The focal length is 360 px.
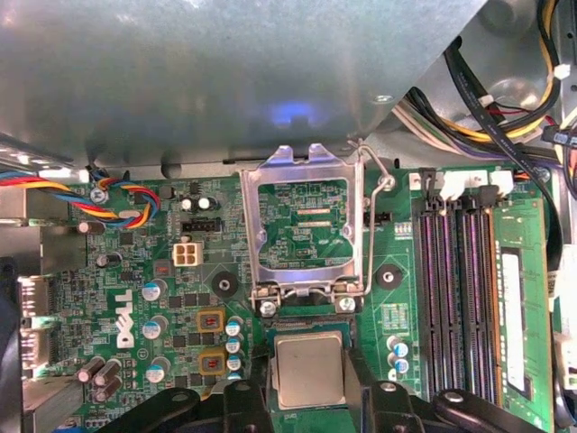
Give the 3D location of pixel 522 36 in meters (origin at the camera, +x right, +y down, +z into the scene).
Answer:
(0.120, -0.095, 0.181)

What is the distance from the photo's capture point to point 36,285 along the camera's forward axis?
0.157 metres

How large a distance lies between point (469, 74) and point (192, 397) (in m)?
0.185

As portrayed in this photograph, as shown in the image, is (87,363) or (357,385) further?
(87,363)

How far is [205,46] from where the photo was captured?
6.7 cm

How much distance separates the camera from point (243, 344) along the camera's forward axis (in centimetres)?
16.3

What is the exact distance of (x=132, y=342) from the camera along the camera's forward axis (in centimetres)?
16.3

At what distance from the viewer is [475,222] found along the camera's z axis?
6.31 inches

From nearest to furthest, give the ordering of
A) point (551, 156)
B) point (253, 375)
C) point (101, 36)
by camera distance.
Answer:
1. point (101, 36)
2. point (253, 375)
3. point (551, 156)

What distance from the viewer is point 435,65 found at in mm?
178

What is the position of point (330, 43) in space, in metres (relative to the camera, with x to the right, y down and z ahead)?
(0.008, -0.034, 0.068)

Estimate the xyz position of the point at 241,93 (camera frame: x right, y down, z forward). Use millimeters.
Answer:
(-12, -32, 90)

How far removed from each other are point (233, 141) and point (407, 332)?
4.58 inches

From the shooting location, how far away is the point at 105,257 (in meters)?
0.154

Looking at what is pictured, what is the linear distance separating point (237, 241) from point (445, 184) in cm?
9.5

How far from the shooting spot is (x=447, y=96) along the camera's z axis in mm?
177

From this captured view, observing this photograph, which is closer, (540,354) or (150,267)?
(540,354)

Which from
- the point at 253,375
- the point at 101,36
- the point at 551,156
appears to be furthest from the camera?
the point at 551,156

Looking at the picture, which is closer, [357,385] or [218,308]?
[357,385]

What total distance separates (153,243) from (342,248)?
87 millimetres

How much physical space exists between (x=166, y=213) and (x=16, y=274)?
6.5 cm

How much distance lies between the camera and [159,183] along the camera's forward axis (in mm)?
166
